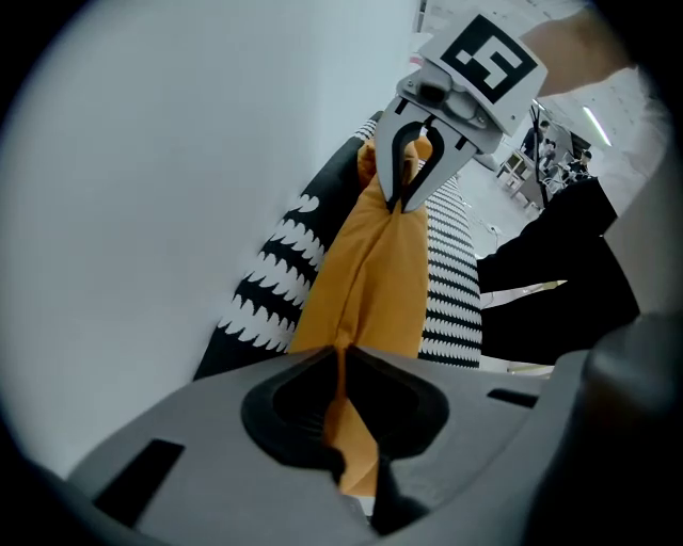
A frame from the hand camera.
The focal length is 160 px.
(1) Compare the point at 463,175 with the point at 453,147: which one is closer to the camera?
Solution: The point at 453,147
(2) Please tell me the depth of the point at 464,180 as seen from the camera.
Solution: About 1.880 m
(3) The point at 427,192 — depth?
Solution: About 0.144 m
